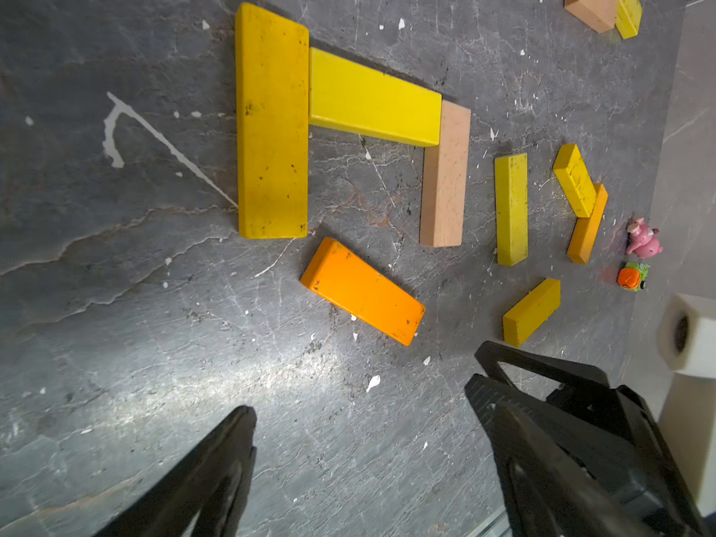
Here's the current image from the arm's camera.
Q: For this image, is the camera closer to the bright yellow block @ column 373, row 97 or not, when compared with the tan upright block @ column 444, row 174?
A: Yes.
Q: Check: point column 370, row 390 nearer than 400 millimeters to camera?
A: Yes.
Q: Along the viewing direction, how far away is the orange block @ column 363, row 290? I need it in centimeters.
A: About 17.5 centimeters.
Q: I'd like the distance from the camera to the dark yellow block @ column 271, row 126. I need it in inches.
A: Estimated at 5.2 inches.
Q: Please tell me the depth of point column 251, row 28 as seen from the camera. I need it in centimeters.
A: Close to 12.1 centimeters.
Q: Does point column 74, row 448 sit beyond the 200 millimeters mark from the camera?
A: No.
